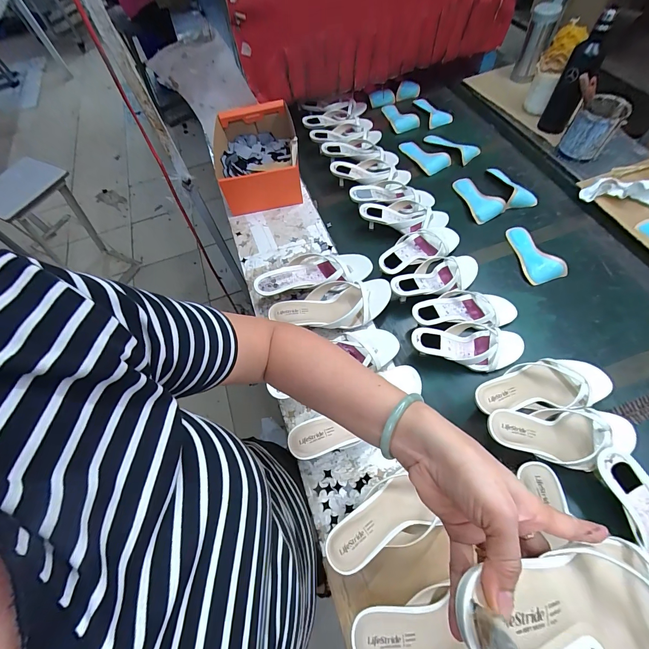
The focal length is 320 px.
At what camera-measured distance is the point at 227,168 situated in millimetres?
848

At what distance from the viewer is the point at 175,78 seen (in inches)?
33.91

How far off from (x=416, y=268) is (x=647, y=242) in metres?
0.542

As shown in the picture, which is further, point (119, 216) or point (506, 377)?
point (119, 216)

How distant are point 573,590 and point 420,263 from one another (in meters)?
0.582

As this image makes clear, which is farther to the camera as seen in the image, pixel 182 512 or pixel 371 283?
pixel 371 283

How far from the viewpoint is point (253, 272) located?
758 mm

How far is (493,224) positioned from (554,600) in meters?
0.814

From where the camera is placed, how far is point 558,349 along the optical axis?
63.4 centimetres

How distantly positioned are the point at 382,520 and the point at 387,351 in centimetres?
27.8

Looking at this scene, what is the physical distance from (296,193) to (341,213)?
0.431 ft

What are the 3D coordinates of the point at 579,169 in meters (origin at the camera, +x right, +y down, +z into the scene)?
(0.728, -0.444, 0.908)

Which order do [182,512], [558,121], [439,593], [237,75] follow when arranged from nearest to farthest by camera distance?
[182,512] < [439,593] < [237,75] < [558,121]

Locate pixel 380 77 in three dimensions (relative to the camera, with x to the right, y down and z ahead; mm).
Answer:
(227, -1011, 1298)

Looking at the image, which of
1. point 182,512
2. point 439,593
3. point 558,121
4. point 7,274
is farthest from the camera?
point 558,121

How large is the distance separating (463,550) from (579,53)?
121.9cm

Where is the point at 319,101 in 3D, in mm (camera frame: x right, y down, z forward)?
(-18, -768, 1092)

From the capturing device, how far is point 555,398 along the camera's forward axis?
0.573 meters

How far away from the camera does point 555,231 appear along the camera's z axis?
2.663 feet

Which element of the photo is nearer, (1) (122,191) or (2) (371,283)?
(2) (371,283)

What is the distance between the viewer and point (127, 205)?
7.272 ft

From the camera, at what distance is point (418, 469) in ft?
0.785

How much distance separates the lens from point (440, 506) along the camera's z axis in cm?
23.7
